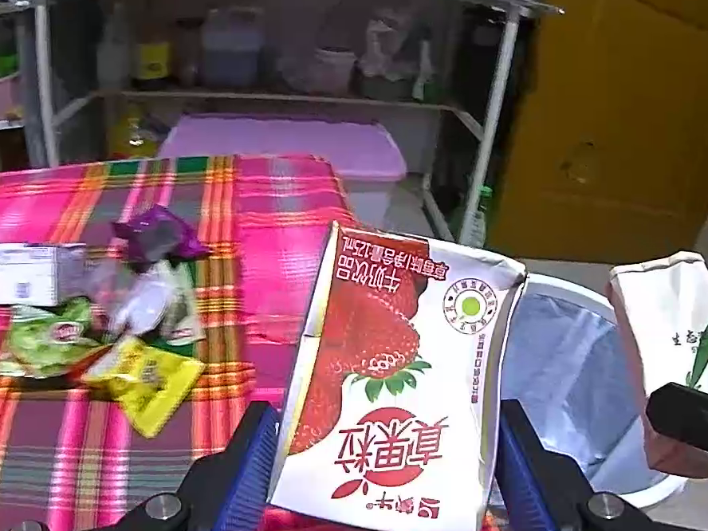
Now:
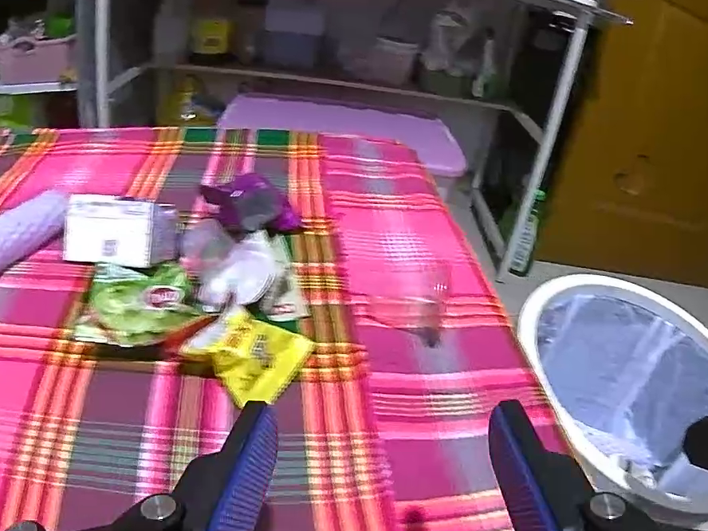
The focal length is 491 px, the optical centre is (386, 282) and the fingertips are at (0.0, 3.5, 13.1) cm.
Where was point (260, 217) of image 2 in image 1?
[162, 248]
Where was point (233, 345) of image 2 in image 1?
[124, 372]
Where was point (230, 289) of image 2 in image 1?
[127, 319]
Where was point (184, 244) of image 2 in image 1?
[92, 280]
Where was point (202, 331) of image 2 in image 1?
[100, 360]
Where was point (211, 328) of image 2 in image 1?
[107, 357]
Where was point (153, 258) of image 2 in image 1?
[60, 297]
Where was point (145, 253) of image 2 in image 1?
[52, 293]
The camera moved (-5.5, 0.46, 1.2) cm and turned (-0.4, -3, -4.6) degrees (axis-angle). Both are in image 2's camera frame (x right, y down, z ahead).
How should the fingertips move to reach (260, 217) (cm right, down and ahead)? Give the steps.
Same point in image 1: (162, 248)
Lens distortion: too large to triangulate
Depth ≈ 31.1 cm
Right of the camera ≈ -8.3 cm
Down from the camera ≈ -4.3 cm
From the fingertips = (right, down, depth) - fingertips = (-8.3, -4.3, 31.1) - (0.0, 3.5, 13.1) = (-8.3, -7.8, 18.0) cm
Between the fingers? no
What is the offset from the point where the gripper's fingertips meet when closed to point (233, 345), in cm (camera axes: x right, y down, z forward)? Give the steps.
Same point in image 1: (124, 372)
Lens distortion: too large to triangulate
Depth ≈ 21.8 cm
Right of the camera ≈ -7.1 cm
Down from the camera ≈ 2.9 cm
From the fingertips = (right, down, depth) - fingertips = (-7.1, 2.9, 21.8) - (0.0, 3.5, 13.1) = (-7.1, -0.6, 8.7) cm
Between the fingers? no
